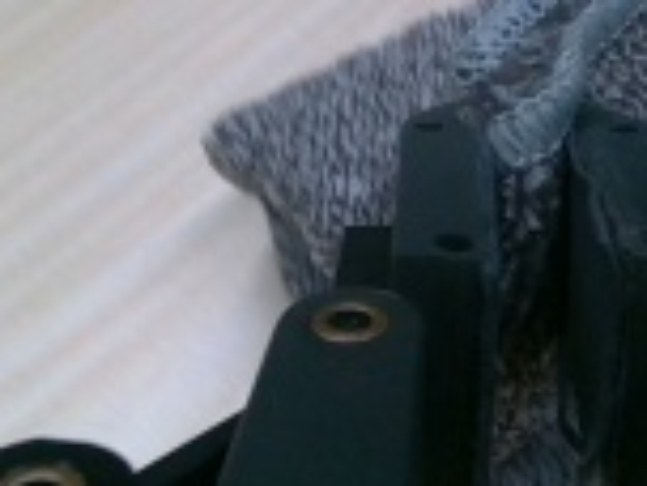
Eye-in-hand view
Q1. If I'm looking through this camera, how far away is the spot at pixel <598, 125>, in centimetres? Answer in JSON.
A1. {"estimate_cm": 9.1}

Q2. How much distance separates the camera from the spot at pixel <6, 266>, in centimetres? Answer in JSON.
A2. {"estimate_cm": 19.1}

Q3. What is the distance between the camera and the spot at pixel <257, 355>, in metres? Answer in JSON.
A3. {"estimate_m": 0.172}

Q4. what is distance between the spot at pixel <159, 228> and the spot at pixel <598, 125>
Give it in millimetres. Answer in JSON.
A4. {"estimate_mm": 117}

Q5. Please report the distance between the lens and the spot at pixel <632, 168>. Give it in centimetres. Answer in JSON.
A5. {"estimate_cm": 8.4}

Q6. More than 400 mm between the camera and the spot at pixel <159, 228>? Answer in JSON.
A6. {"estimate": false}

